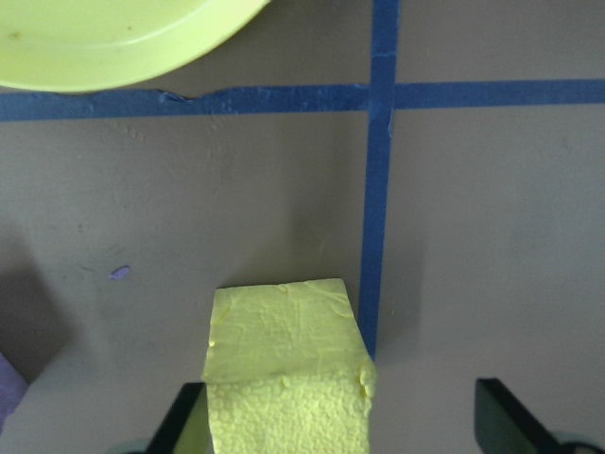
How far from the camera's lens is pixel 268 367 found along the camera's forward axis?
0.143m

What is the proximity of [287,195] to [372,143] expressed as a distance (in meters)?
0.041

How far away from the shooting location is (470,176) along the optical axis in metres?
0.188

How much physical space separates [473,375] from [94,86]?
22.3cm

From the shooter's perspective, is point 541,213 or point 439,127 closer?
point 439,127

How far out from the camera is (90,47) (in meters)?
0.146

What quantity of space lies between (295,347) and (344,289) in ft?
0.133

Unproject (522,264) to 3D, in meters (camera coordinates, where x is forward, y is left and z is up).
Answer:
(0.210, -0.104, -0.018)

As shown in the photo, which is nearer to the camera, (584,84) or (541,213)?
(584,84)

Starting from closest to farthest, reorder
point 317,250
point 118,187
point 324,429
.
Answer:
1. point 324,429
2. point 118,187
3. point 317,250

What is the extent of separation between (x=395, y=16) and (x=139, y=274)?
146mm

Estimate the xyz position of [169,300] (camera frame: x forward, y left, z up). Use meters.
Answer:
(0.195, 0.061, -0.033)

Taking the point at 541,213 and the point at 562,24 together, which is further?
the point at 541,213

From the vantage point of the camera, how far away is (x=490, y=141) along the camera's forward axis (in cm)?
18.3

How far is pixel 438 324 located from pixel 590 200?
0.091 metres

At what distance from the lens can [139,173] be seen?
6.73 inches

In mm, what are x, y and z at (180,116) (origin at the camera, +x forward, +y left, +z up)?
(164, 47, 41)

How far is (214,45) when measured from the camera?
137 mm

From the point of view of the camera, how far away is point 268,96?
0.542 ft

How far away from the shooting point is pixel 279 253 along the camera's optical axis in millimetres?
192

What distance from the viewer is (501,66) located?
6.73 inches

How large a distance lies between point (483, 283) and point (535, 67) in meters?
0.098

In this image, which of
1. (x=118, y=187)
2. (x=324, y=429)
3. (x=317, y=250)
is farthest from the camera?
(x=317, y=250)
